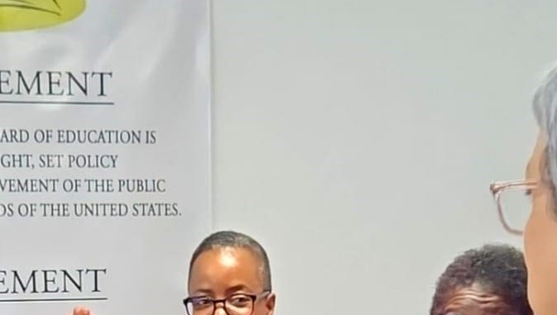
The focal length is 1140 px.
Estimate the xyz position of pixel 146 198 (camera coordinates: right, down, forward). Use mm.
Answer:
(-437, 136, 3790)

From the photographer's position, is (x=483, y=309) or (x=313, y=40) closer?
(x=483, y=309)

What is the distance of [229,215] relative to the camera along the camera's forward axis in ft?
12.8

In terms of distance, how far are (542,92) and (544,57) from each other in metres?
3.34

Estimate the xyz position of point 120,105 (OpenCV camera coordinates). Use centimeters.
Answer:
(-52, -17, 377)

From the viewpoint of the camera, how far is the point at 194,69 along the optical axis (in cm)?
386

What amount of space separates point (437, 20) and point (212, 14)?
0.84m

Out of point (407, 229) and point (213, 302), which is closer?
point (213, 302)

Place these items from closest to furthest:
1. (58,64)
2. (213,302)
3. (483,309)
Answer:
(483,309), (213,302), (58,64)

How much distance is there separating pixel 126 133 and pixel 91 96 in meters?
0.17

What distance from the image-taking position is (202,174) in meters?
3.87

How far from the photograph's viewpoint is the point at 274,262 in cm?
394

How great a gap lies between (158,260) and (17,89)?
732 millimetres

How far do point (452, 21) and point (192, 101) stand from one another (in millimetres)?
1022

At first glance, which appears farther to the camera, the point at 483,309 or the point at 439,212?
the point at 439,212

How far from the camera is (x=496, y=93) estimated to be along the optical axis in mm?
4313

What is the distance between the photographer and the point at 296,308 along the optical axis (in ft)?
13.0

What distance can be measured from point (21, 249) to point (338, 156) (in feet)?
3.82

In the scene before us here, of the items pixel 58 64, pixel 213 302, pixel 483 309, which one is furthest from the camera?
pixel 58 64

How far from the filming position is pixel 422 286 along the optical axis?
4160 millimetres

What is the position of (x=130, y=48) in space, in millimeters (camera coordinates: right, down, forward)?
(-489, -361, 3781)

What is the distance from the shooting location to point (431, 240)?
4189mm

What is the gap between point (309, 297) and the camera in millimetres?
3989
